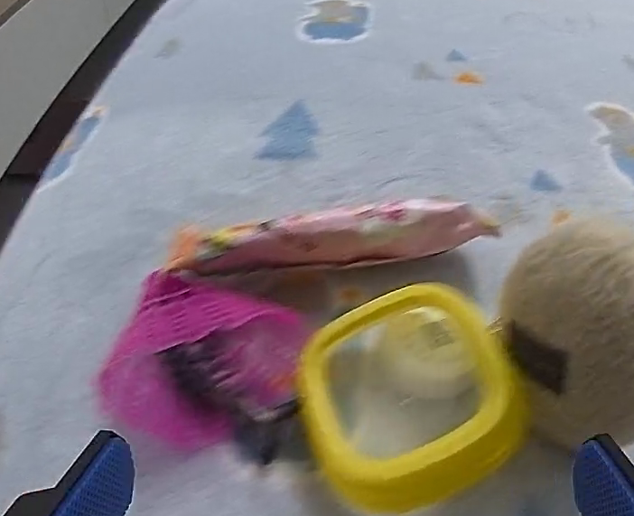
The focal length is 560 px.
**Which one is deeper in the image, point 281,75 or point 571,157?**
Point 281,75

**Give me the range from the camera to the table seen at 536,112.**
12.1 in

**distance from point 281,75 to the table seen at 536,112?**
6.3 in

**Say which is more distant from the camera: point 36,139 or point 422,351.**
Point 36,139

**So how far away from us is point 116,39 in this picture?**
55.2 in

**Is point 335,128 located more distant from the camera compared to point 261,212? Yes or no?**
Yes

